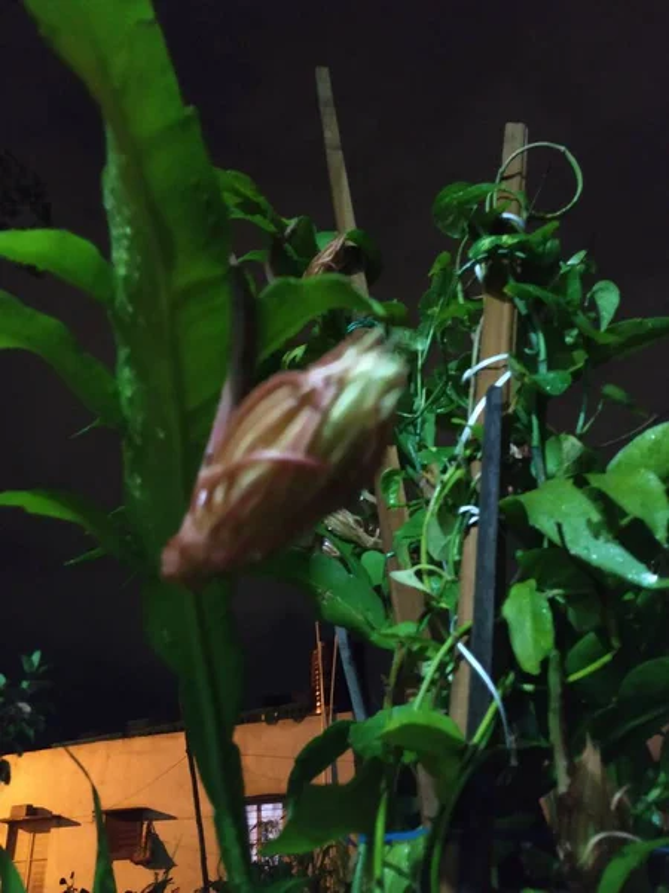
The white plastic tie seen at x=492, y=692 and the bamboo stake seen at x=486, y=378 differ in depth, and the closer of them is the white plastic tie.
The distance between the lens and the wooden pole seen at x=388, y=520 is 1.8 m.
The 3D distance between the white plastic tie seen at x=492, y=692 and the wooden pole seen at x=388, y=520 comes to 0.4 m.
